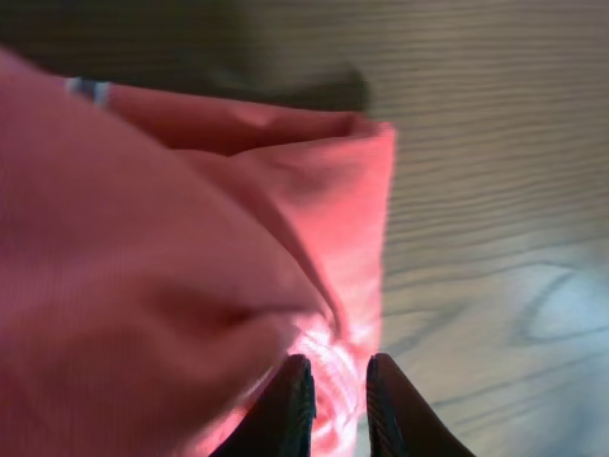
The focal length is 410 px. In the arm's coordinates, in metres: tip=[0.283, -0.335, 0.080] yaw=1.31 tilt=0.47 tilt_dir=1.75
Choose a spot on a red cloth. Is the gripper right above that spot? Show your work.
Red cloth: pixel (147, 265)
Spot straight below the gripper: (275, 291)
Error right in the picture ≈ -0.039 m
Error up in the picture ≈ 0.011 m
Picture right, in the arm's axes = (cos(yaw), sin(yaw)) = (cos(1.31), sin(1.31)) = (0.258, 0.966)
Picture up, in the arm's axes = (-sin(yaw), cos(yaw)) = (-0.966, 0.258)
Move = error right * picture right + error up * picture up = -0.039 * (0.258, 0.966) + 0.011 * (-0.966, 0.258) = (-0.021, -0.035) m
Goal = tip + move = (0.283, -0.335) + (-0.021, -0.035) = (0.262, -0.370) m
Distance to move = sqrt((-0.021)^2 + (-0.035)^2) = 0.041 m
Lined up (within 0.02 m)? 0.041 >= 0.02, so no
